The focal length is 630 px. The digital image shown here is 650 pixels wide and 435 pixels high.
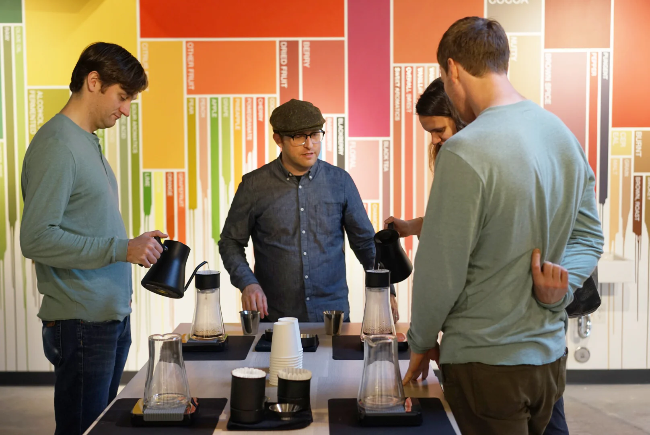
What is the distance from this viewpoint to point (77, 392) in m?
2.03

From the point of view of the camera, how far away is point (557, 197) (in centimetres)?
142

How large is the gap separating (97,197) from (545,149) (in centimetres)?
145

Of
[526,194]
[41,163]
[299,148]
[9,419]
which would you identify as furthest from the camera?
[9,419]

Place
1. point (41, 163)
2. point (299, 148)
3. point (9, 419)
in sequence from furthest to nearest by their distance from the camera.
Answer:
point (9, 419), point (299, 148), point (41, 163)

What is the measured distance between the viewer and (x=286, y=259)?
262cm

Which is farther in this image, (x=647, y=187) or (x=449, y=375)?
(x=647, y=187)

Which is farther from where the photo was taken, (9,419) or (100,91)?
(9,419)

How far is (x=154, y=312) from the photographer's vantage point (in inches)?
162

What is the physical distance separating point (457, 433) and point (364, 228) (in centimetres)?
143

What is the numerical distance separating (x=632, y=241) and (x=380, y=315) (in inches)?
110

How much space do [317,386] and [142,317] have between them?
107 inches

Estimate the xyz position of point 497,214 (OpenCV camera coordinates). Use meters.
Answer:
(0.37, -0.01, 1.37)

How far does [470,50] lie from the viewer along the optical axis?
1454 millimetres

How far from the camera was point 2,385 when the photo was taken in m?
4.16

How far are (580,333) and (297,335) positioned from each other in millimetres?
2997

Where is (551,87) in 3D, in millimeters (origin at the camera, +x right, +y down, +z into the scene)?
(1423, -818, 3990)

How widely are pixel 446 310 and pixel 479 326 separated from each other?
0.26 ft

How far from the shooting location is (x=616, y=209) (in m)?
4.07

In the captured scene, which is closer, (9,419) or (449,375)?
(449,375)

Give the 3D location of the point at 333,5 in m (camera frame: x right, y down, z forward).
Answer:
(0.05, -1.32, 3.95)

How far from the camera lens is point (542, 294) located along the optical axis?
1400 mm

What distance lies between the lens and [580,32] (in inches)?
155
